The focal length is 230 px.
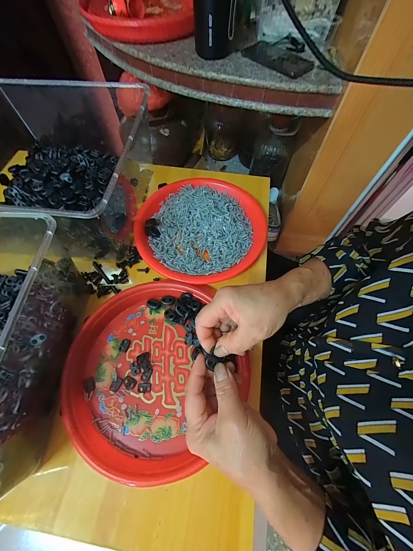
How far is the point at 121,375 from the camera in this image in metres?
0.314

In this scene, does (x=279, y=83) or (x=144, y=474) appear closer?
(x=144, y=474)

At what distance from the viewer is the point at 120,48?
1.940 feet

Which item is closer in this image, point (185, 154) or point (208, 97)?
point (208, 97)

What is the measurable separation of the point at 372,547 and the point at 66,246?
20.39 inches

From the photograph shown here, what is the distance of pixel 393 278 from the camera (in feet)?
0.683

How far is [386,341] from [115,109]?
115.3 cm

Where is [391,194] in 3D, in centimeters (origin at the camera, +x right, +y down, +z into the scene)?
(56.3, -24.5, 69.3)

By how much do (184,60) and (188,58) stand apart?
0.015 m

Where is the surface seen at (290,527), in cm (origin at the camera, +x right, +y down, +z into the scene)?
(6.9, 20.7, 18.7)

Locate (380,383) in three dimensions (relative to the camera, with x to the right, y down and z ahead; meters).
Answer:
(0.148, 0.092, 0.194)

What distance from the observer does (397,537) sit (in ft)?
0.492

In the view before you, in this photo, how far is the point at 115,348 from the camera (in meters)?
0.329

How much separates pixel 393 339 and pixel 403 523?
0.402ft

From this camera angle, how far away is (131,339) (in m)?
0.336

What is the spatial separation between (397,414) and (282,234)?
81.9cm

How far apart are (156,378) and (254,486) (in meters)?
0.167

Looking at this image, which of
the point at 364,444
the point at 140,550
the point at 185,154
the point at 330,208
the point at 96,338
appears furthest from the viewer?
the point at 185,154

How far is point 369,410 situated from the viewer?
18.4cm

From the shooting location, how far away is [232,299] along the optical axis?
0.753ft

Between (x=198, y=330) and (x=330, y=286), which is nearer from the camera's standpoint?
(x=198, y=330)

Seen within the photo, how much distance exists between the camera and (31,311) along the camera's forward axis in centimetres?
31.0

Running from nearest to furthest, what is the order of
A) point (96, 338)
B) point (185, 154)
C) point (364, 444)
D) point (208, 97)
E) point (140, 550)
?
point (364, 444), point (140, 550), point (96, 338), point (208, 97), point (185, 154)
